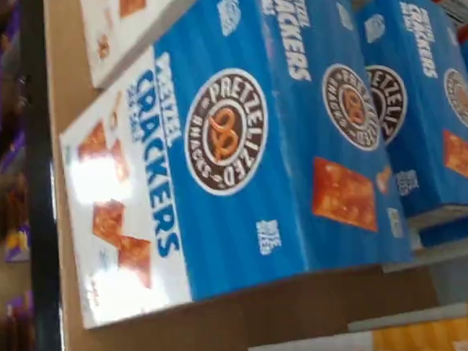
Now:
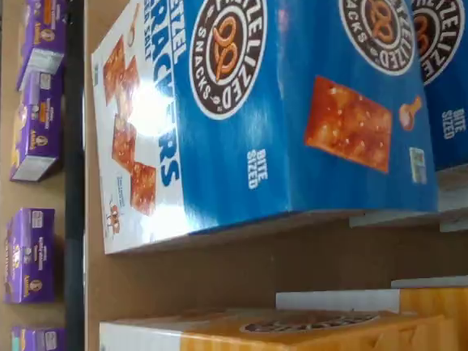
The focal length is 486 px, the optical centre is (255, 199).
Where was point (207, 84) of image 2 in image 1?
[206, 164]
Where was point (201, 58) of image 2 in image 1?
[198, 142]
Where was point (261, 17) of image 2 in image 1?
[260, 110]
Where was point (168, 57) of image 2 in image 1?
[159, 141]
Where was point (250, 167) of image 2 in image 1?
[261, 235]
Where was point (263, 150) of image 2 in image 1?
[274, 221]
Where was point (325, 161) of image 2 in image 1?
[330, 226]
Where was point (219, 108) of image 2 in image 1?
[221, 185]
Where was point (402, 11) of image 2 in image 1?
[368, 98]
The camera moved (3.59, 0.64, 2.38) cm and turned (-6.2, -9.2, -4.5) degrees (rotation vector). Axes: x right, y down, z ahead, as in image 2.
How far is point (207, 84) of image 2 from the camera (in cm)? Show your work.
Same point in image 1: (206, 164)
Lens distortion: small
Without the rotation = (206, 164) rotated by (6.2, 9.2, 4.5) degrees = (289, 110)
Disparity in x = 289 - 207 = 82 px
Pixels from centre = 289 - 255 = 34 px
Depth = (focal length * move right - pixels from centre * move ahead) / disparity = (486 * 3.59 - 34 * 2.38) / 82 = (1744.74 - 80.92) / 82 = 1663.82 / 82 = 20.3 cm
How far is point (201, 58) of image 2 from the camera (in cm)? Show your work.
Same point in image 1: (198, 142)
Lens distortion: small
Without the rotation = (198, 142) rotated by (6.2, 9.2, 4.5) degrees = (283, 87)
Disparity in x = 283 - 201 = 82 px
Pixels from centre = 283 - 255 = 28 px
Depth = (focal length * move right - pixels from centre * move ahead) / disparity = (486 * 3.59 - 28 * 2.38) / 82 = (1744.74 - 66.64) / 82 = 1678.1 / 82 = 20.5 cm
